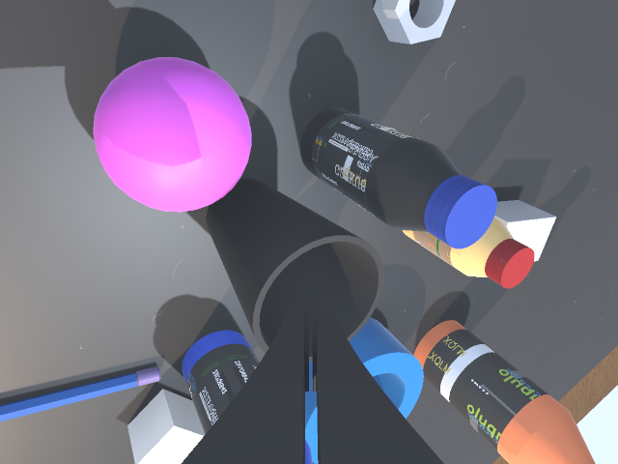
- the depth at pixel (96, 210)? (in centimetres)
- About 22.3 cm.
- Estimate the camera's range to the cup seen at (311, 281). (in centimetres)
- Roughly 23.9 cm.
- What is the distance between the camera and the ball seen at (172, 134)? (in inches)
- Its depth is about 6.4 in.
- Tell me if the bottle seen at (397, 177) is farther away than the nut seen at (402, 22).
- no
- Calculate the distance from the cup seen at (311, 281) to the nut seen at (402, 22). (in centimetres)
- About 15.2 cm apart.
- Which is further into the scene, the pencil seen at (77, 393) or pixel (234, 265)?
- It would be the pencil seen at (77, 393).
